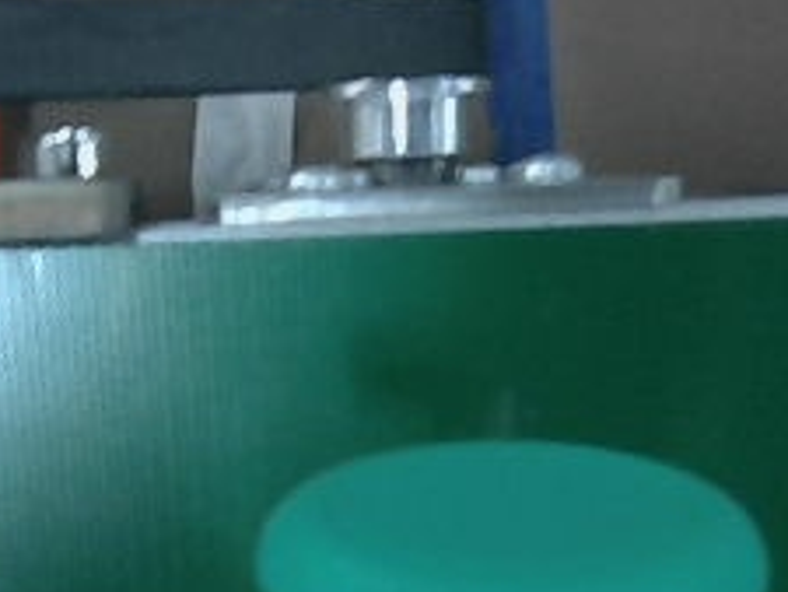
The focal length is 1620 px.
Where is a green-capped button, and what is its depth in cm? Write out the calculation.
Position in the image: (520, 569)
Edges: (257, 565), (765, 565)
Apparent size = 765 - 257 = 508 px
Physical size ≈ 4.2 cm
Distance = focal length · physical size / apparent size = 1620 · 4.2 / 508 = 13.4 cm
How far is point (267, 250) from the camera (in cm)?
16.1
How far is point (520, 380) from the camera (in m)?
0.165
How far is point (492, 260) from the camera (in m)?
0.162
